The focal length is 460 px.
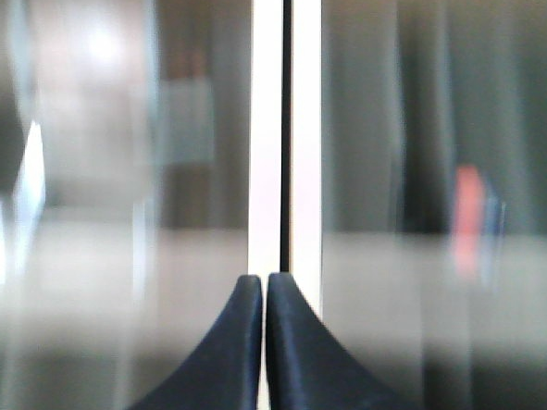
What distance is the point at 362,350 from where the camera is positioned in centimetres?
65.9

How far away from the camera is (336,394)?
69mm

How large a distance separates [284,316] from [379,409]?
3.3 cm

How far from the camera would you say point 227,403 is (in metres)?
0.066

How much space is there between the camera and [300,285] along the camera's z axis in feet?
1.640

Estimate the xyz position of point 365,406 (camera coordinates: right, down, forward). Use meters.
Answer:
(0.013, 0.028, 0.066)

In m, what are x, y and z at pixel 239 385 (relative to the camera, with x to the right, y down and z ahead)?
(-0.005, 0.027, 0.071)

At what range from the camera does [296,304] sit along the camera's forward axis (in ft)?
0.325

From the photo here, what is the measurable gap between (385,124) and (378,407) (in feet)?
2.302

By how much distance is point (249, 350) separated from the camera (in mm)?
84

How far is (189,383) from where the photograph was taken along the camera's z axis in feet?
0.236

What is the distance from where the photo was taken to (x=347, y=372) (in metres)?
0.076

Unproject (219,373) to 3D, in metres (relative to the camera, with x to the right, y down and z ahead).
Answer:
(-0.009, 0.027, 0.074)

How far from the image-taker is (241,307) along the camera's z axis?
0.323 ft
